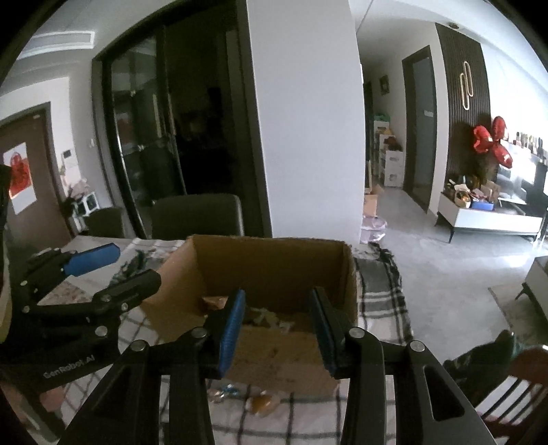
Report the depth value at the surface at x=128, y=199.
Its depth is about 5.3ft.

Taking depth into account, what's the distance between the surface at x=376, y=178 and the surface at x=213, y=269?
It's about 11.1ft.

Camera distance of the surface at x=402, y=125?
Depth: 8.2ft.

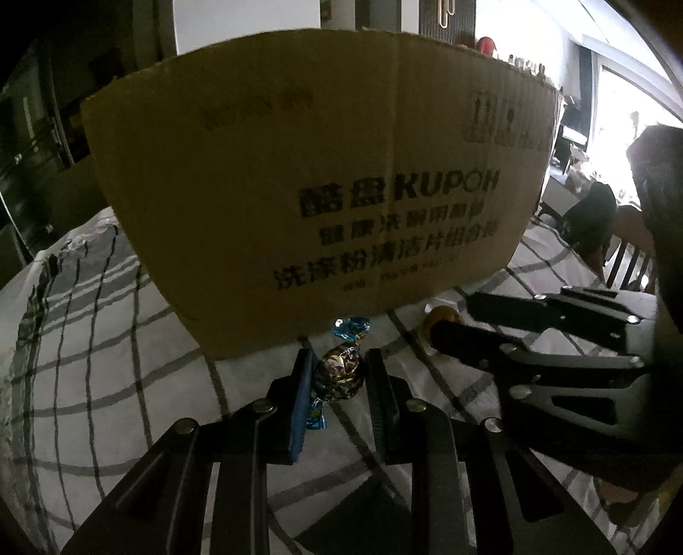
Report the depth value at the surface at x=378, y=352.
Its depth is about 0.4ft.

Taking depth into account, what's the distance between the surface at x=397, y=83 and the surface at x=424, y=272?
It's about 0.3ft.

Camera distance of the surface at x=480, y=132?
Depth: 0.3ft.

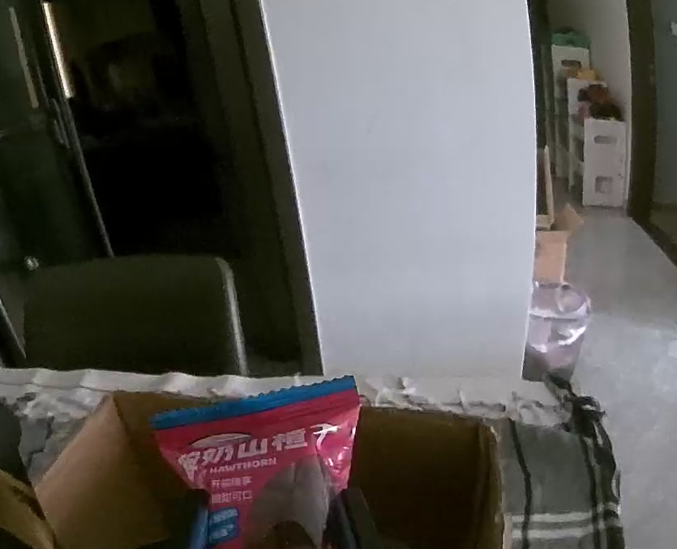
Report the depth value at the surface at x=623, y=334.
Its depth is about 5.7ft.

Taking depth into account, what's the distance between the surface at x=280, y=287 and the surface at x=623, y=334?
It's about 4.4ft.

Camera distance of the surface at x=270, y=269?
Depth: 4.9ft.

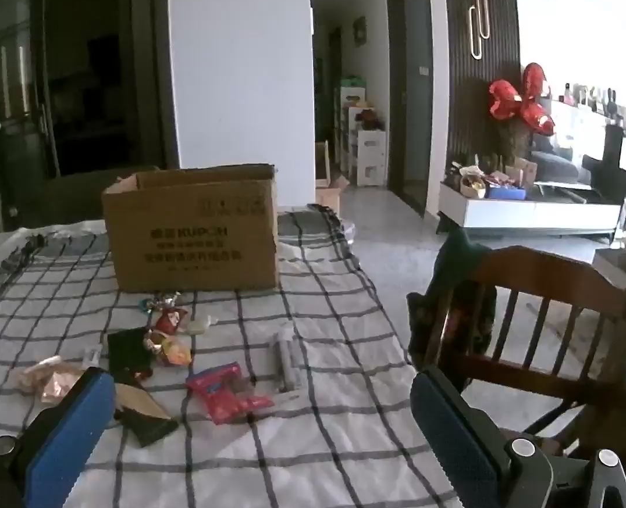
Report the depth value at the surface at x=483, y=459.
Its depth is about 0.2ft.

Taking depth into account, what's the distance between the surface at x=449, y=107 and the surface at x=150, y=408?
It's about 8.4ft.

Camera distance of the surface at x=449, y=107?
Depth: 7.4ft.

